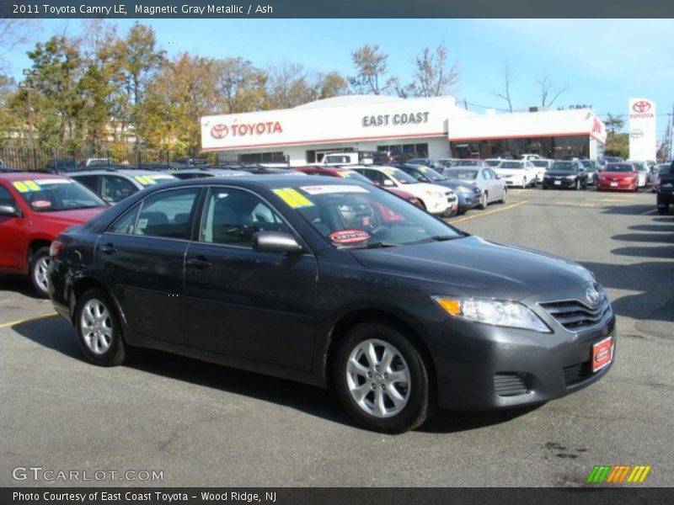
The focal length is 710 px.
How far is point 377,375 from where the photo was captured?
4.62 m

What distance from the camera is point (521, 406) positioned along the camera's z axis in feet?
14.5

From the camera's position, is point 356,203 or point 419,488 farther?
point 356,203

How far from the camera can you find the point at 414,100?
166 ft

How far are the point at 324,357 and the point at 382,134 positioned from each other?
48.3 m

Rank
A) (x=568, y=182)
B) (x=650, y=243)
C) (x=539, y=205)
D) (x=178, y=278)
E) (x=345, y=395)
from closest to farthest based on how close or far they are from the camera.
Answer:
(x=345, y=395)
(x=178, y=278)
(x=650, y=243)
(x=539, y=205)
(x=568, y=182)

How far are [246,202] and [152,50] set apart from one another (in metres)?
46.6

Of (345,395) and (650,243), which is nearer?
(345,395)

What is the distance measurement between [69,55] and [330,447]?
43.4 m

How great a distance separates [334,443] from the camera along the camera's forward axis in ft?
14.9

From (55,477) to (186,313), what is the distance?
1.73 m

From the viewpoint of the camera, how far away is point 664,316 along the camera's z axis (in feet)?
25.8

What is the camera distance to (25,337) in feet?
24.7

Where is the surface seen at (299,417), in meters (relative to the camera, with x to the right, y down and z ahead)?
(-0.26, 1.16, 5.04)

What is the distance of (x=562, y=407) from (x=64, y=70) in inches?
1705

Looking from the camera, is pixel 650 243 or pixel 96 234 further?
pixel 650 243

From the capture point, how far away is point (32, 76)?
42000 mm

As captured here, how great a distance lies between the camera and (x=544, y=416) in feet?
16.1

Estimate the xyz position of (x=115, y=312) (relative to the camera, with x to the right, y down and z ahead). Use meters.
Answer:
(-1.91, 0.52, 6.17)

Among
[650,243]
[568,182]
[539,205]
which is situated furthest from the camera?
[568,182]

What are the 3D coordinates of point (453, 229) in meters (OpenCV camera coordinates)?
(0.98, -0.20, 6.03)

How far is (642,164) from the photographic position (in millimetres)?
39219

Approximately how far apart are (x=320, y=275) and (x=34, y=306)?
5.79 metres
